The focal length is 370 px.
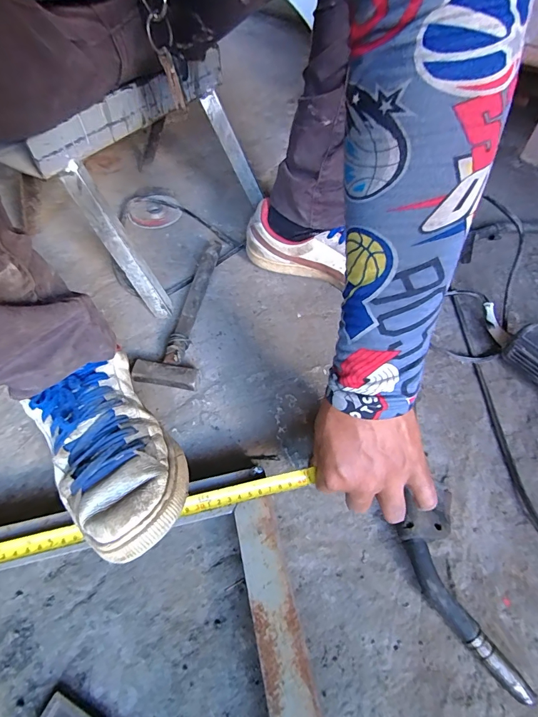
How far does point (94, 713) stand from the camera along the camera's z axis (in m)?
0.298

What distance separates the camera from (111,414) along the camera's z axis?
32.5 cm

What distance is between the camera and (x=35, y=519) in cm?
34.3

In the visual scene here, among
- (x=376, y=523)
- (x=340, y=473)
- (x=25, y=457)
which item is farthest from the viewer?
(x=25, y=457)

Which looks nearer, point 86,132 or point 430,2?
point 430,2

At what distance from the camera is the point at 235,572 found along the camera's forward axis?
35.8cm

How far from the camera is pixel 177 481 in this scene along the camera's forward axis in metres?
0.297

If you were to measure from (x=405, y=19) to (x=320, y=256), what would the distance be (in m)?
0.355

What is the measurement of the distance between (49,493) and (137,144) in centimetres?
69.6

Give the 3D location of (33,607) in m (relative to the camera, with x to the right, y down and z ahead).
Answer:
(-0.215, 0.227, 0.341)

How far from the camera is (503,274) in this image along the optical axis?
1.920 feet

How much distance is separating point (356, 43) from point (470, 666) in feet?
1.508

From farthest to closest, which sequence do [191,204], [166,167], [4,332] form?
1. [166,167]
2. [191,204]
3. [4,332]

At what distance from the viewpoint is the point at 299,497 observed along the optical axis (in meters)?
0.396

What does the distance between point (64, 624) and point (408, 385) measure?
36.3 cm

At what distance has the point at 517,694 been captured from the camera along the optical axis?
0.299m

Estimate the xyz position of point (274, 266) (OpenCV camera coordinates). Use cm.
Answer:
(0.8, -14.0, 56.7)

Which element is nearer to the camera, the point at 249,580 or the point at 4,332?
the point at 4,332

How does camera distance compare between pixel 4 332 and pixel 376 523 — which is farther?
pixel 376 523

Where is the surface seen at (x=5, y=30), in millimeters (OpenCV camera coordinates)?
(-174, -216, 247)

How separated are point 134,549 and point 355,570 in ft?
0.699

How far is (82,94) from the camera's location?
35.0cm

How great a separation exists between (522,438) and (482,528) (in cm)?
12.4
